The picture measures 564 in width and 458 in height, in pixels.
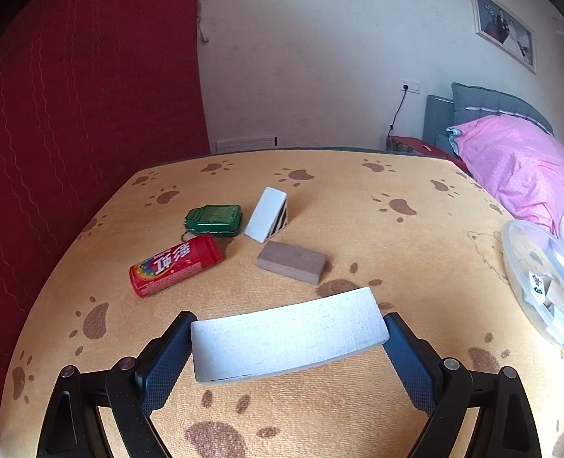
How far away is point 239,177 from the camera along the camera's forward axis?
0.382 m

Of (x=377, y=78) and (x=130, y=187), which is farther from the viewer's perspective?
(x=377, y=78)

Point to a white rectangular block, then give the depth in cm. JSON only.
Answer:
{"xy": [287, 336], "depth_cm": 9.5}

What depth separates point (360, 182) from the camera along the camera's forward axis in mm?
354

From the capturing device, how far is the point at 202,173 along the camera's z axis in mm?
412

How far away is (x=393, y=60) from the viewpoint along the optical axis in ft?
3.849

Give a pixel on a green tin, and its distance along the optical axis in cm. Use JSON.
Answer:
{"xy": [214, 219], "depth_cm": 25.7}

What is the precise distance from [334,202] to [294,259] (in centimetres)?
12.8

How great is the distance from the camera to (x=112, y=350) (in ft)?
0.483

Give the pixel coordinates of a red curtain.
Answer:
(75,119)

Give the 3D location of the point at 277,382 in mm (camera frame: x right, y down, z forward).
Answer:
(-3, 102, 136)

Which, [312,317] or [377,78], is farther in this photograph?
[377,78]

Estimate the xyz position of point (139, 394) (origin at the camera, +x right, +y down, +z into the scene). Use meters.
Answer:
(-0.047, 0.052, 0.053)

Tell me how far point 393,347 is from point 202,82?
5.258 ft

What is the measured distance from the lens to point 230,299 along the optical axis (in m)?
0.194

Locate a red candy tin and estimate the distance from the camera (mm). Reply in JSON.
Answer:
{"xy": [175, 264], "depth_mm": 198}

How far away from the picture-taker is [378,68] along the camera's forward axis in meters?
1.217

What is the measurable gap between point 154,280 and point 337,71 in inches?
61.30

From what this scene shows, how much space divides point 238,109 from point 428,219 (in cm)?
140.8

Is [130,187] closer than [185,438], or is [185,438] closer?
[185,438]

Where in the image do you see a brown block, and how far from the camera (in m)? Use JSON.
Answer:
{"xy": [291, 262], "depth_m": 0.208}

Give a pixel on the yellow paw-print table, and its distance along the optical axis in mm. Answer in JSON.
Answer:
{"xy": [365, 216], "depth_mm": 283}

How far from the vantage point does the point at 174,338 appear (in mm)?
83
